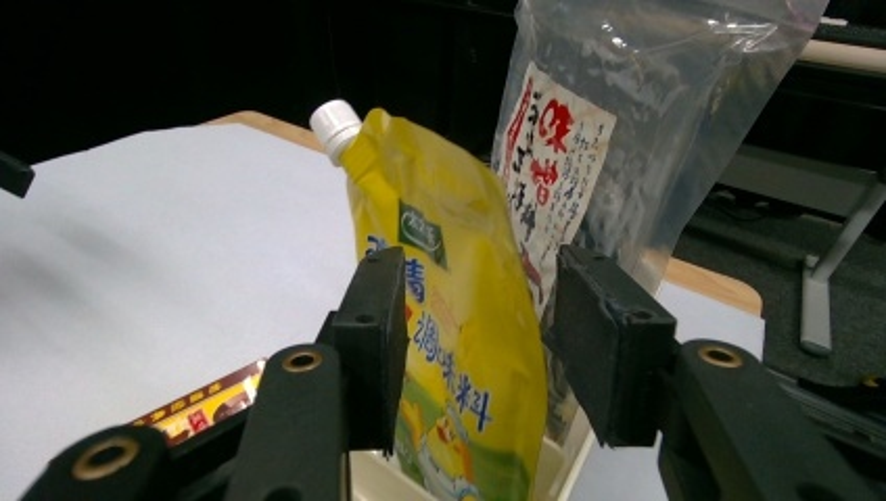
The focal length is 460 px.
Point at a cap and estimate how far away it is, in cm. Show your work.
Location: (337, 122)
Edges: (319, 141), (359, 117)
Size in the image = √((359 − 319)² + (141 − 117)²) = 47 px
Real size ≈ 2.0 cm
Distance = focal length × real size / size in the image = 460 × 2.0 / 47 = 19.6 cm
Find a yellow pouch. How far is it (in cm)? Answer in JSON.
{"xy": [429, 207], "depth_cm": 16.2}
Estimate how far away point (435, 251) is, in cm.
17.2
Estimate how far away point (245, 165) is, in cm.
57.9
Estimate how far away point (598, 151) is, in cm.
19.1
